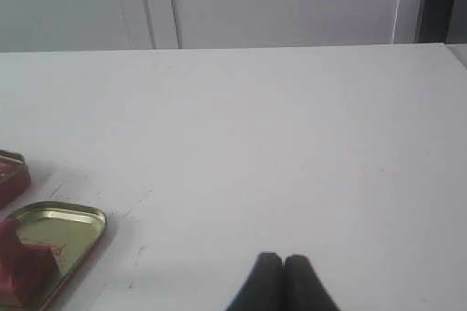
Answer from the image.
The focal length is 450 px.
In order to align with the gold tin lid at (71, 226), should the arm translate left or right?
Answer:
left
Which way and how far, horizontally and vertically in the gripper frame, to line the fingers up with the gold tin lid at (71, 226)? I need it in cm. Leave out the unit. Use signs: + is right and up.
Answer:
-17.5, -10.7
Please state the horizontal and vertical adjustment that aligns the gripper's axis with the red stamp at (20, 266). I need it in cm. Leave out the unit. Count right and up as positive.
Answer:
-18.2, -10.4
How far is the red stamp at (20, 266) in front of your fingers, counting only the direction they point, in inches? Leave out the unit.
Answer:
6.8
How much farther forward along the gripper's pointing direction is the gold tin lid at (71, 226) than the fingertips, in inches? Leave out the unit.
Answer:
9.4
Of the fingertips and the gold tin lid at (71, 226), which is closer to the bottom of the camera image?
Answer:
the fingertips
